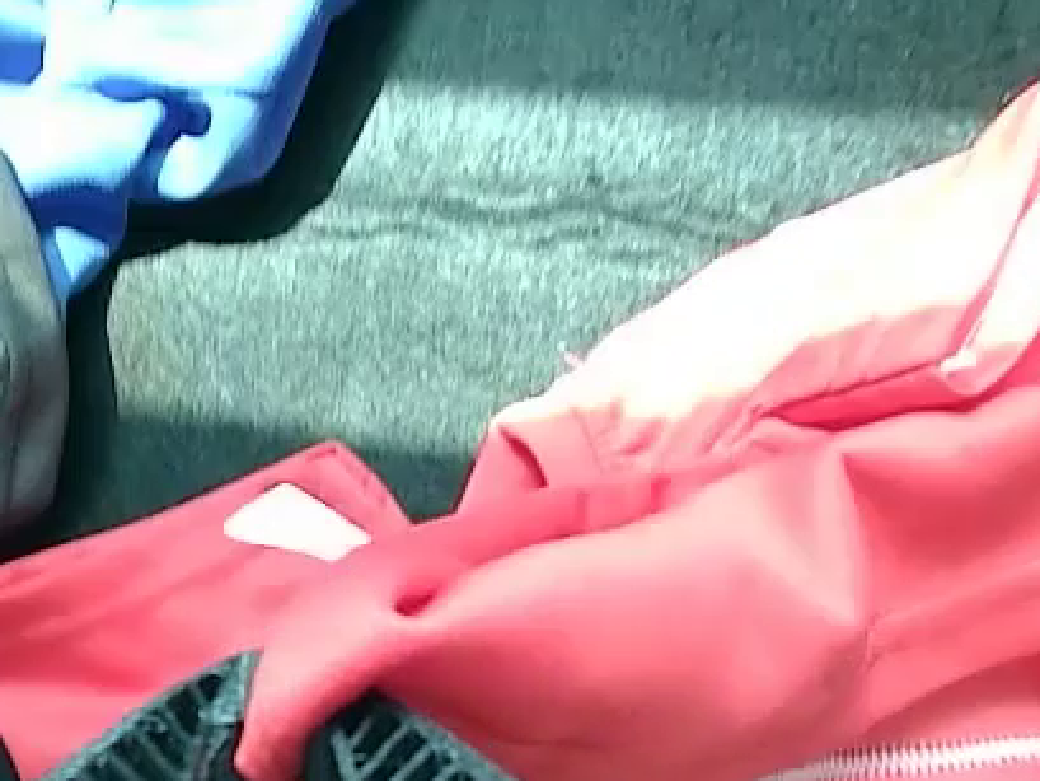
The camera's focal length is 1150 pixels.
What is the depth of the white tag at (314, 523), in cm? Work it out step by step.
Real size ≈ 3.0 cm
Edge pixels: (241, 508), (368, 535)
Size in pixels = √((368 − 241)² + (535 − 508)²) = 130 px
Distance from the camera = focal length × real size / size in pixels = 1150 × 3.0 / 130 = 26.5 cm
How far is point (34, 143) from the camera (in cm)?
27.2
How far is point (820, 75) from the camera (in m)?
0.272
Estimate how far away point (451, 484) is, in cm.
27.4
